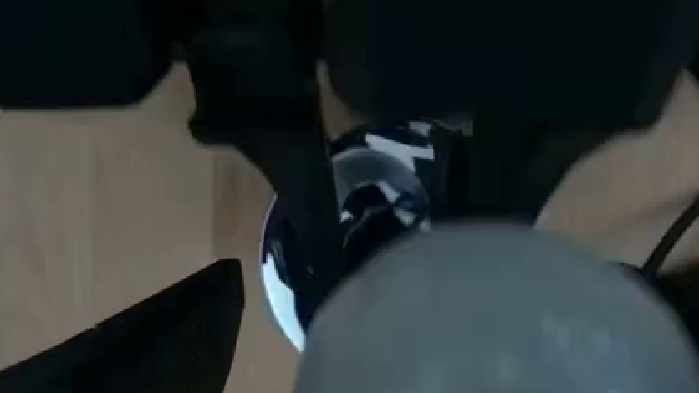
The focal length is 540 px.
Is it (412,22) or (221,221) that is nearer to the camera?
(412,22)

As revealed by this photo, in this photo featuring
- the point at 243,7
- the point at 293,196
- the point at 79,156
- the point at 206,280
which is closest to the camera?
the point at 206,280

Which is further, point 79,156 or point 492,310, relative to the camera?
point 79,156

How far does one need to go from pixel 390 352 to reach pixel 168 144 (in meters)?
0.159

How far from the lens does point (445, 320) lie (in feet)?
0.216

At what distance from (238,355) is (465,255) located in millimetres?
165

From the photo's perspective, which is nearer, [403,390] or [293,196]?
[403,390]

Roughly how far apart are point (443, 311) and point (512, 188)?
0.293ft

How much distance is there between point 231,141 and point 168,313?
0.055m

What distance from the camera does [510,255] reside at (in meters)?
0.069

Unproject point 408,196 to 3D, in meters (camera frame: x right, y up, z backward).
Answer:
(0.020, 0.000, -0.184)

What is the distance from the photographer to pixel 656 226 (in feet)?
0.718

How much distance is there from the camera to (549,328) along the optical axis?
0.064m

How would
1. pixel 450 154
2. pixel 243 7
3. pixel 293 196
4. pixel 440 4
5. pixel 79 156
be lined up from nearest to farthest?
pixel 440 4 < pixel 243 7 < pixel 293 196 < pixel 450 154 < pixel 79 156

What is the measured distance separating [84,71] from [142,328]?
0.058 meters

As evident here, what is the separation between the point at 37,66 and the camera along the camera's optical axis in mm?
107

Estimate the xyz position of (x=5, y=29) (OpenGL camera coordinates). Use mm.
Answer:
(-65, 32, -104)

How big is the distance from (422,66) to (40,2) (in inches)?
3.16

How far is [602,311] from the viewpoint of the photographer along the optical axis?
0.211 feet

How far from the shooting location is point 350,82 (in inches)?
2.61

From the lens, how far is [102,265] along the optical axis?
0.207 metres

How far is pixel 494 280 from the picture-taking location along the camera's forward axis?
0.219 ft

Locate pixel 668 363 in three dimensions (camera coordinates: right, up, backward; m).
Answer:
(0.040, -0.021, -0.067)
